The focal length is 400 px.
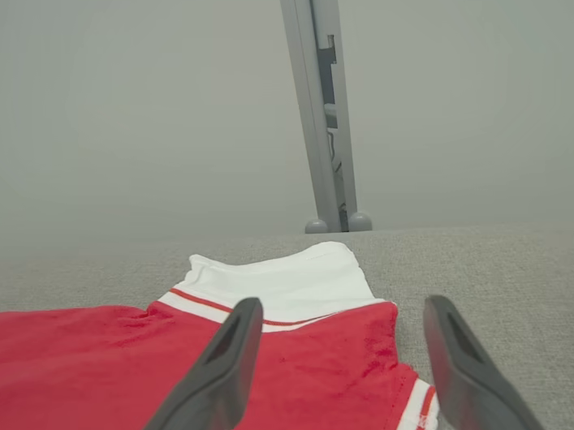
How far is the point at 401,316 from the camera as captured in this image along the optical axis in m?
0.228

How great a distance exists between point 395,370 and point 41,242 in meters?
0.788

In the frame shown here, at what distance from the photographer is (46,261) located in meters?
0.407

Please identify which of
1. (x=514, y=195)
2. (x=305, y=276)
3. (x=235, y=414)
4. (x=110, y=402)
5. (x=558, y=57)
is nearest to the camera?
(x=235, y=414)

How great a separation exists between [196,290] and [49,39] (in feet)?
1.745

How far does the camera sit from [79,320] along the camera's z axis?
0.897 ft

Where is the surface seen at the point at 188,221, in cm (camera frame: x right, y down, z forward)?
(-16.5, 1.3, 70.9)

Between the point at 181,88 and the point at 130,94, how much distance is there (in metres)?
0.079

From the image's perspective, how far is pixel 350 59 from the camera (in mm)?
561

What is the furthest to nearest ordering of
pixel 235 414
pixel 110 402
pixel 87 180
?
pixel 87 180 → pixel 110 402 → pixel 235 414

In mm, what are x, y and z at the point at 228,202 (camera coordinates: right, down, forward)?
(-94, -18, 680)

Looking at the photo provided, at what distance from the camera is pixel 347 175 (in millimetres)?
628

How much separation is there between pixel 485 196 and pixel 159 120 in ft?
1.655

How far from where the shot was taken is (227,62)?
59.1cm

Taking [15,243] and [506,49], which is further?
[15,243]

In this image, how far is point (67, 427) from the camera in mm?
195

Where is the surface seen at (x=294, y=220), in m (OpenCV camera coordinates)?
(0.012, 0.010, 0.670)

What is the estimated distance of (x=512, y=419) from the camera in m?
0.061

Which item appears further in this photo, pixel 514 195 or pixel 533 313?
pixel 514 195

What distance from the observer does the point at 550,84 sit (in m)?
0.510

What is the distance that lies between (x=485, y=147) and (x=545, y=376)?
45.8cm

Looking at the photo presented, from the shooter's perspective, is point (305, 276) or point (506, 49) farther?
point (506, 49)

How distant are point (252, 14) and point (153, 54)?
15.0cm
